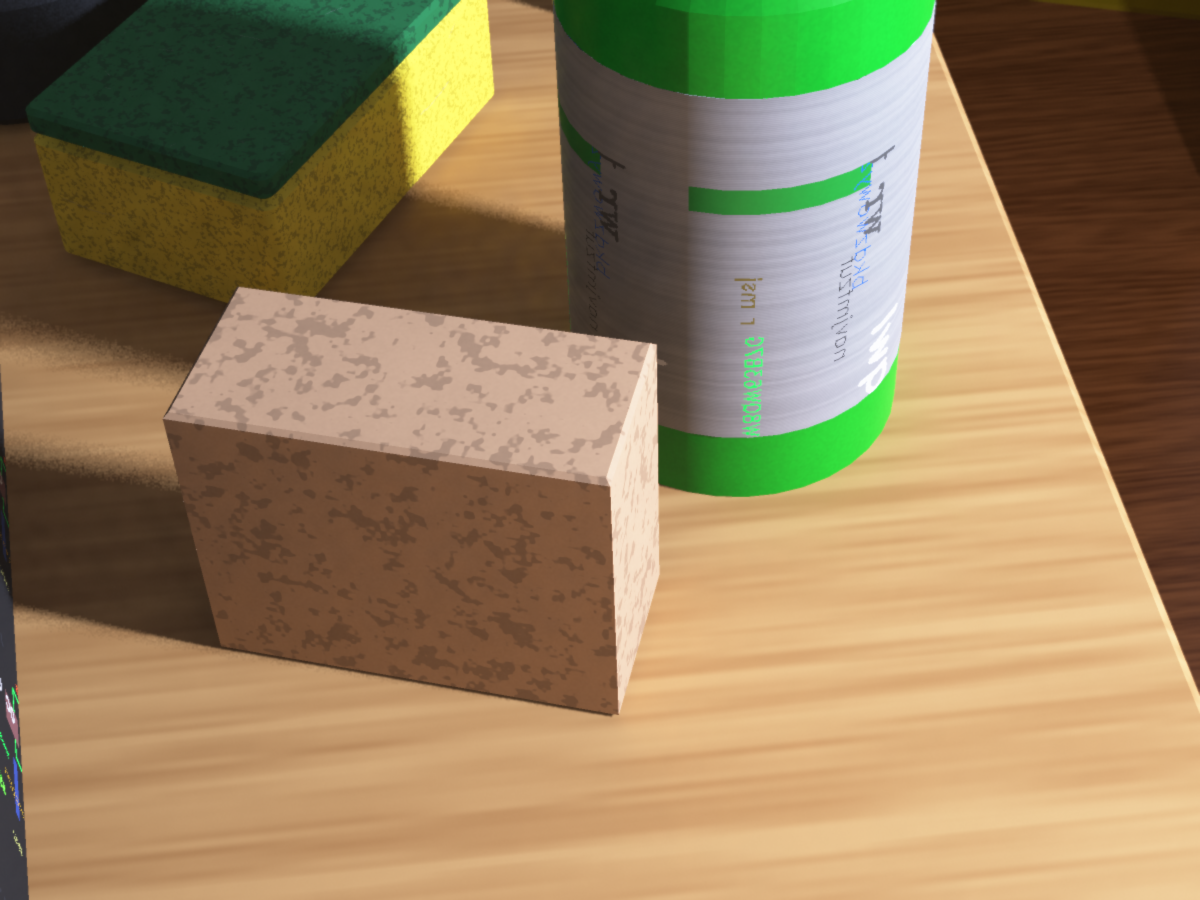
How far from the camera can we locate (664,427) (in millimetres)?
347

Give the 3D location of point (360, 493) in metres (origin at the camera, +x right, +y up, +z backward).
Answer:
(-0.036, -0.007, -0.296)

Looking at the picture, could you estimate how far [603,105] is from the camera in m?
0.31

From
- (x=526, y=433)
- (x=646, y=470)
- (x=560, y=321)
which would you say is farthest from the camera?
(x=560, y=321)

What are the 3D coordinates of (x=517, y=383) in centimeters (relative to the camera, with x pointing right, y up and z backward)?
(-1.2, 1.0, -29.7)

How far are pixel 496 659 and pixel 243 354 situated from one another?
0.06m

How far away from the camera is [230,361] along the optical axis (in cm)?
30.2

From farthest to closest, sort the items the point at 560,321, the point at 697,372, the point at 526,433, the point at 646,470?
the point at 560,321 → the point at 697,372 → the point at 646,470 → the point at 526,433

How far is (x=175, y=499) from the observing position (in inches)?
14.11

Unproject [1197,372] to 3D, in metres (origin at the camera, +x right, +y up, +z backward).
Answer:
(0.525, 0.068, -1.741)

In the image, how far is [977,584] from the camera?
1.110ft

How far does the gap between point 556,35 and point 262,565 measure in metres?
0.10

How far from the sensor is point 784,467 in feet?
1.15

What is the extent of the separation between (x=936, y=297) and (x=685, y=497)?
0.07 m

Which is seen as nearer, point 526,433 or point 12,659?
point 526,433

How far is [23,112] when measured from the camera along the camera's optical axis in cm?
43.6

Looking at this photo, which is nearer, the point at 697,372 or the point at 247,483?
the point at 247,483

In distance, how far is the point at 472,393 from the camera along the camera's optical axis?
0.970 ft

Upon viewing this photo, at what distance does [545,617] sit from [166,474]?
93mm

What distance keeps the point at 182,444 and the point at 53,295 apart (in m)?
0.12

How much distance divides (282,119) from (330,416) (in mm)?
104

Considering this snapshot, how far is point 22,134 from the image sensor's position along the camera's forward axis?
44.0 cm
